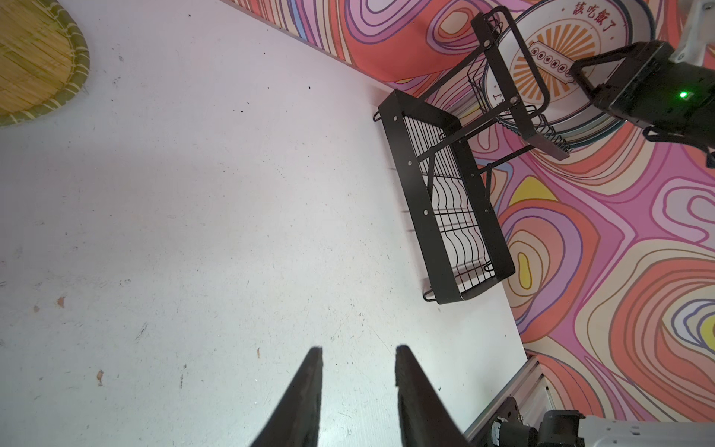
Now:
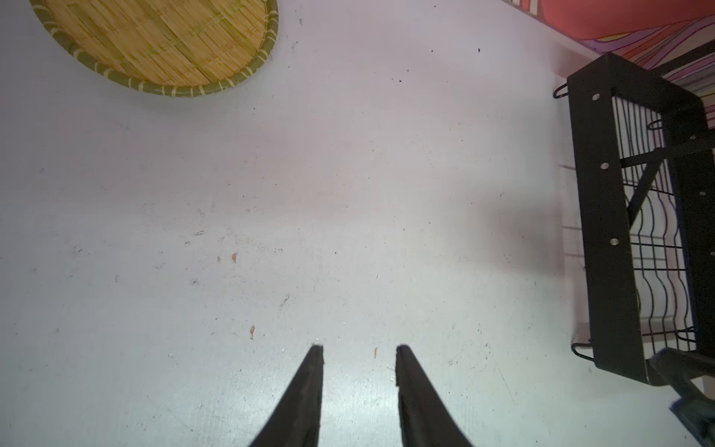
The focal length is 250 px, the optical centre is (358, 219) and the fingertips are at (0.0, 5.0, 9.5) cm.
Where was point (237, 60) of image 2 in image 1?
[36, 93]
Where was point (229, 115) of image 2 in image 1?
[33, 149]
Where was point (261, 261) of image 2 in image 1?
[102, 297]
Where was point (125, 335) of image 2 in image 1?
out of view
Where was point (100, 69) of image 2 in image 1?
out of view
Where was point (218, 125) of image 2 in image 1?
[15, 162]
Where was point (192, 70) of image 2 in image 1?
out of view
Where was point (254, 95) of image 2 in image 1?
[66, 128]
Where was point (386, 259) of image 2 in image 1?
[255, 264]
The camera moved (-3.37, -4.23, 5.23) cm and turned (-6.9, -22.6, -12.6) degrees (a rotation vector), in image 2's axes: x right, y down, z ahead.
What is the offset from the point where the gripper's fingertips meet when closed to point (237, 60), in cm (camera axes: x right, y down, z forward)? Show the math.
In image 1: (36, 93)
Lens distortion: small
With the camera's turn undone = (36, 93) rotated by (6.9, 22.6, 12.6) degrees = (230, 54)
Parallax in x = 230 − 237 = -7 px, too small to triangulate
Depth ≈ 22.9 cm
Right of the camera ≈ -11.1 cm
Down from the camera ≈ -13.6 cm
From the fingertips = (right, down, depth) − fingertips = (-11.1, -13.6, 22.9) − (0.0, 5.0, 9.5) = (-11.1, -18.6, 13.4) cm
Between the fingers? no
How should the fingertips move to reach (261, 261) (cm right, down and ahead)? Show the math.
In image 1: (102, 297)
Lens distortion: small
With the camera's turn undone = (102, 297) rotated by (6.9, 22.6, 12.6) degrees = (249, 217)
Parallax in y = 217 − 261 = -44 px
Pixels from centre = 217 − 219 = -2 px
Depth = (focal length × move down − pixels from centre × move ahead) ÷ parallax = (250 × (-4.23) − (-2) × 5.23) ÷ (-44) = (-1057.5 − (-10.46)) ÷ (-44) = -1047.04 ÷ (-44) = 23.8 cm
Right of the camera ≈ -9.3 cm
Down from the camera ≈ 3.7 cm
From the fingertips = (right, down, depth) − fingertips = (-9.3, 3.7, 23.8) − (0.0, 5.0, 9.5) = (-9.3, -1.3, 14.3) cm
Between the fingers? no
